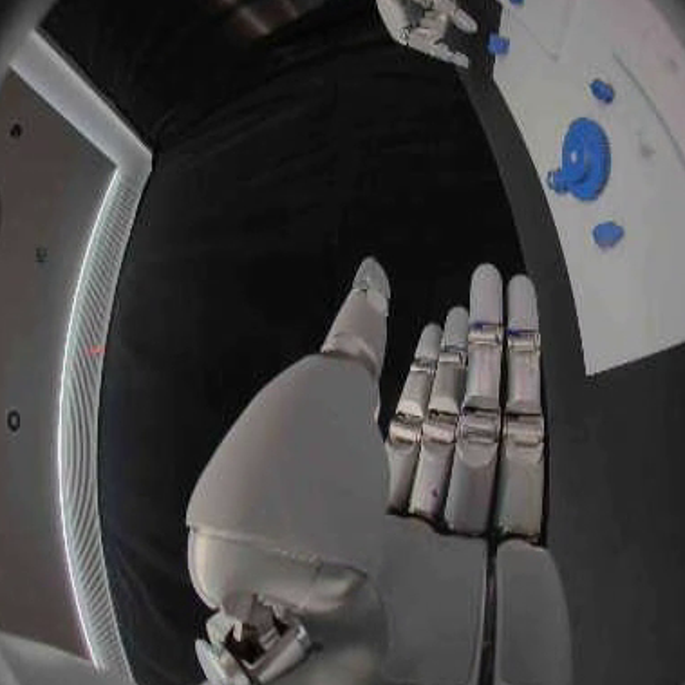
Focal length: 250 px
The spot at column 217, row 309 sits 88 centimeters from the camera.
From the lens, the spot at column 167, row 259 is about 107 centimeters away.
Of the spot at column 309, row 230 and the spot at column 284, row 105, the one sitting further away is the spot at column 284, row 105.
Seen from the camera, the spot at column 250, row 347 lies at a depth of 79 centimeters.
